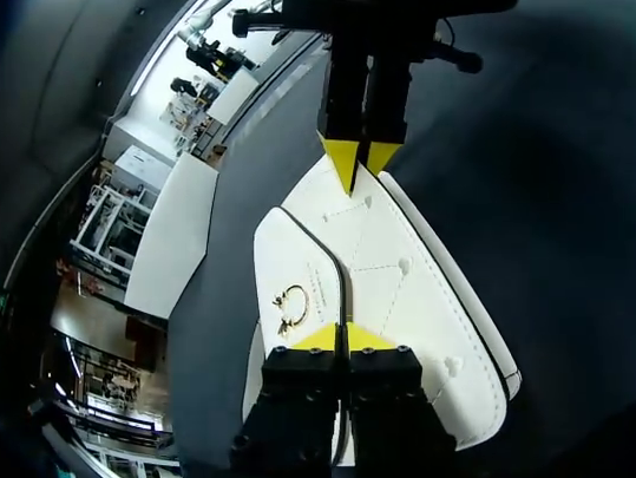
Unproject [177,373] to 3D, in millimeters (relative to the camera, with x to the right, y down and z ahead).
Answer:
(-309, 286, 419)

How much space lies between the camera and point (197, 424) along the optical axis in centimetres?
29.1

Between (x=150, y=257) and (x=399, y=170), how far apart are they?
51.6cm

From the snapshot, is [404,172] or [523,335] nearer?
[523,335]

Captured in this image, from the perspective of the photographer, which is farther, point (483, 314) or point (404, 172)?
point (404, 172)

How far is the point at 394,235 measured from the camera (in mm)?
116

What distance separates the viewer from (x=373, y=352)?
8.5 cm

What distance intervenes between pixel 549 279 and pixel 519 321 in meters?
0.03

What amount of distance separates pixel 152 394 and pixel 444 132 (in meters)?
5.21

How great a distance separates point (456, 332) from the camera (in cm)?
8.8

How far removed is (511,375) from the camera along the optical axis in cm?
8.3

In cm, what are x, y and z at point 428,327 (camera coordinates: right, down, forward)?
(4.7, 3.9, 9.6)

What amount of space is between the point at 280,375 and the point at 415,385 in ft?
0.15

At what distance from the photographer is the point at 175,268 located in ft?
1.62

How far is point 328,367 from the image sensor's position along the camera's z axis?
0.248 ft

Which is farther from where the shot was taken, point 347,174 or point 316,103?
point 316,103

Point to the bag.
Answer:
(411, 300)

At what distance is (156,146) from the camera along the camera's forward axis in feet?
14.59
